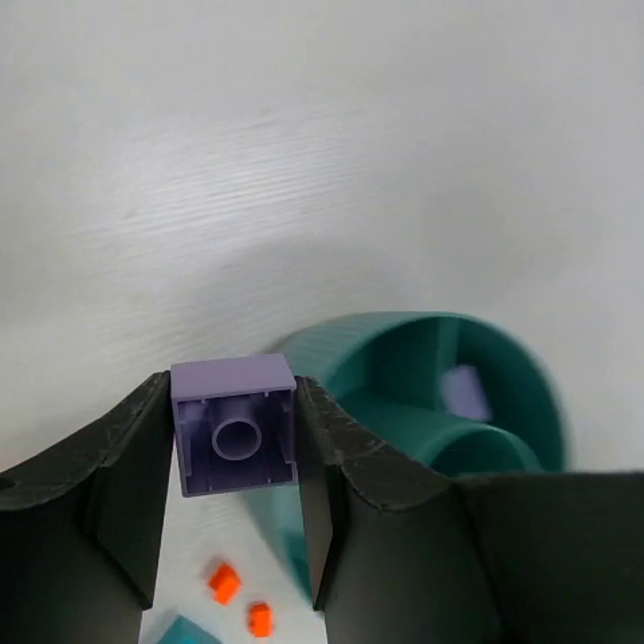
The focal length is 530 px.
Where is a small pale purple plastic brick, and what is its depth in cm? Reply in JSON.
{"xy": [232, 403], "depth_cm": 13.9}
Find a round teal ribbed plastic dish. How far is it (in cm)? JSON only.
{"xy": [385, 365], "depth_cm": 26.6}
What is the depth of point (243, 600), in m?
0.30
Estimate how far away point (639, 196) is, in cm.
36.9
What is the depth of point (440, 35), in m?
0.32
